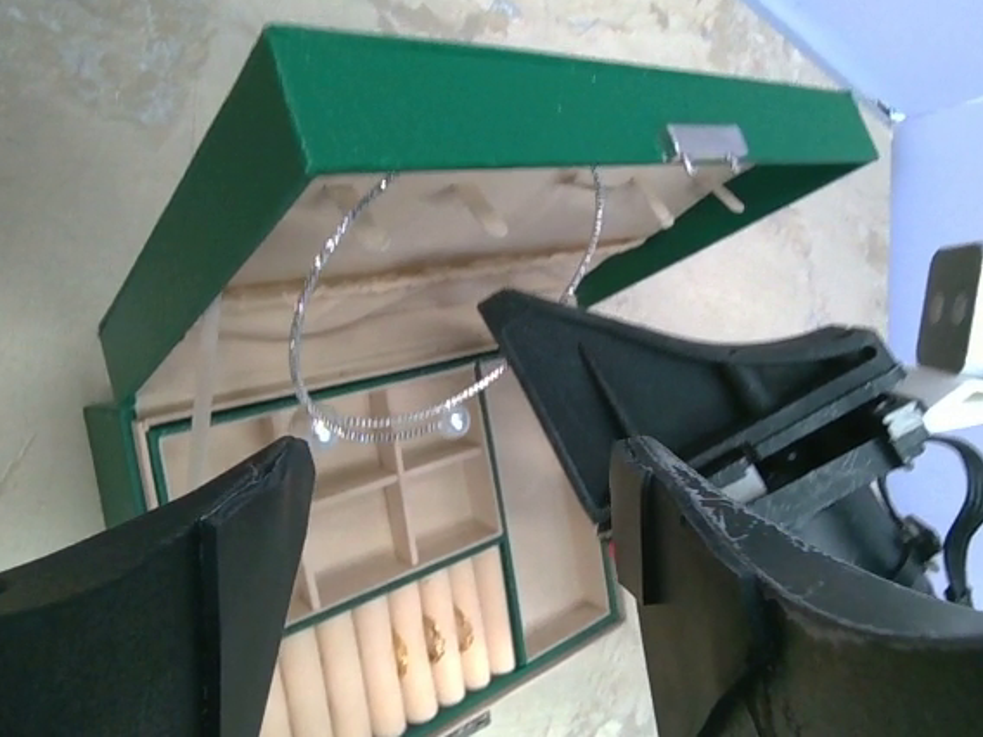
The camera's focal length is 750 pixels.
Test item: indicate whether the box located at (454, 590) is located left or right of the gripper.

Left

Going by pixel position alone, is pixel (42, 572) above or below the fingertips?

Below

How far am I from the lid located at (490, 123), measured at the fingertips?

Roughly 6.7cm

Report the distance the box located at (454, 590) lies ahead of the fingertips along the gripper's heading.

Roughly 5.9cm

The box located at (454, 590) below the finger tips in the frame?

Yes

